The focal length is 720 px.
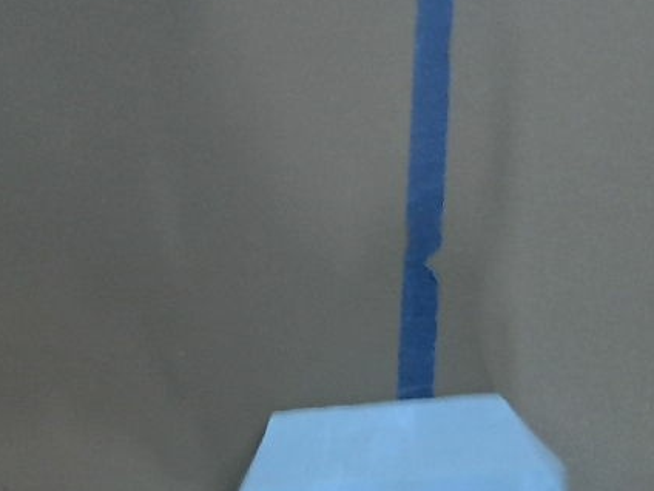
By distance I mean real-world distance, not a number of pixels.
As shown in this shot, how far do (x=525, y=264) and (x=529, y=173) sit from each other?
0.079ft

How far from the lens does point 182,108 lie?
0.616 feet

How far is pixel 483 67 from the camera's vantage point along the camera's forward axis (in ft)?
0.605

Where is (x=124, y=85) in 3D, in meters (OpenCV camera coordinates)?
(-0.053, -0.042, 0.188)

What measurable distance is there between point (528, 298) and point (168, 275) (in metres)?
0.095

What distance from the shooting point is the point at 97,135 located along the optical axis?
189 mm

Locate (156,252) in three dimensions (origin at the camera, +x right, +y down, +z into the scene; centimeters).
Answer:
(-4.5, 0.2, 19.1)

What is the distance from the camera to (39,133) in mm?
190

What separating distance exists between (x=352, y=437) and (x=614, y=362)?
75mm

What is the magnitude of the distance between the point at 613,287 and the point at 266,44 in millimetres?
112

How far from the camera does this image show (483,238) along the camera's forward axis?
0.188 meters

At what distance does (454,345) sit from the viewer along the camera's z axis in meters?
0.190

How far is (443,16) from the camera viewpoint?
18.4 cm

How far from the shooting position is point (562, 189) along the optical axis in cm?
18.6

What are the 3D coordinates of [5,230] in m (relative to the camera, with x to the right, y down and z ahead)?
(-0.084, -0.004, 0.192)

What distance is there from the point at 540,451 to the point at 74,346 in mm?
127

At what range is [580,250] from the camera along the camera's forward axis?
7.38 inches

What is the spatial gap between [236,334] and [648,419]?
4.43 inches
